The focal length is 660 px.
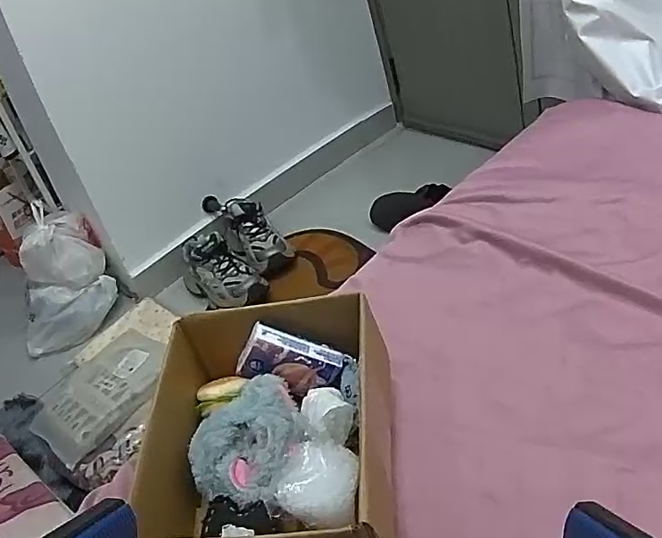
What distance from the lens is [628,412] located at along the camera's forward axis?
1.446 ft

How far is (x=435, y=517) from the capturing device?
1.403 feet

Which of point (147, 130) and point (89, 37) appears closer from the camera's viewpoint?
point (89, 37)

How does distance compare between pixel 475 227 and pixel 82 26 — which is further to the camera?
pixel 82 26

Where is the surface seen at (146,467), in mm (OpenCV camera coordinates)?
(-122, 128, 412)

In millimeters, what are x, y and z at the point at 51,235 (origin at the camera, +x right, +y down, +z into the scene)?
(-615, -86, 1382)

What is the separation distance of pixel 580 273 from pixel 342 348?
22.4 cm

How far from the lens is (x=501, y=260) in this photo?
610mm

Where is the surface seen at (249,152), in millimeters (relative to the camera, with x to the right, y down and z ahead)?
(-201, -292, 1633)

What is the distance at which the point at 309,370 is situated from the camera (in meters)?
0.494

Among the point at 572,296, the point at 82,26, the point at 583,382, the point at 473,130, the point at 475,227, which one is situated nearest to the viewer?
the point at 583,382

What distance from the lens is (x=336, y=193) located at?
1.710 meters

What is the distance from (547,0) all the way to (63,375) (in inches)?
47.58

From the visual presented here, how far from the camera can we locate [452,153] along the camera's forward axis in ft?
5.656

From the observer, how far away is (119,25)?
130.6 cm

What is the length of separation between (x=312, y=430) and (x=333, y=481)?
4.5cm

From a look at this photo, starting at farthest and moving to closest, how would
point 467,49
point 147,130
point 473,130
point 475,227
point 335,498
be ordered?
point 473,130 > point 467,49 > point 147,130 > point 475,227 > point 335,498

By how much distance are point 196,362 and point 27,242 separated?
3.372 ft

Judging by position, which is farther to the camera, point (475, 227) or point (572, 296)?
point (475, 227)

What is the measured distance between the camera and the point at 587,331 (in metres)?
0.513

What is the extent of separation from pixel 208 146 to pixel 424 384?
3.798 ft

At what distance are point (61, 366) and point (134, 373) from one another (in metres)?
0.290

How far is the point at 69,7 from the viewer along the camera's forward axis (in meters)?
1.215
